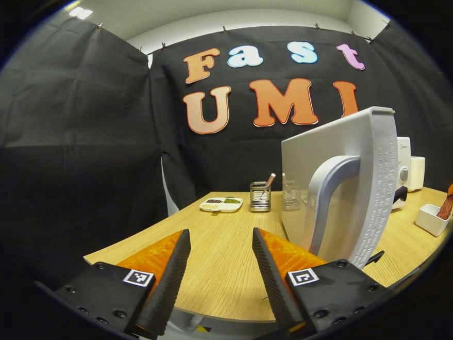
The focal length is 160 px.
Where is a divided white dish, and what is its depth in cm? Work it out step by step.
Position in the image: (222, 204)
Endpoints: (200, 205), (242, 205)
Size in the image = 242 - 200 = 42 px
Physical size ~ 16.6 cm
Depth = focal length * physical size / size in the image = 160 * 16.6 / 42 = 63.2 cm
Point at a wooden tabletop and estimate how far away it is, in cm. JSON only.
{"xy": [229, 277], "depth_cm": 20.9}
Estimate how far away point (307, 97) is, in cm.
75.8
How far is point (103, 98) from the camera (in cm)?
65.3
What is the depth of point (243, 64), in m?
0.869
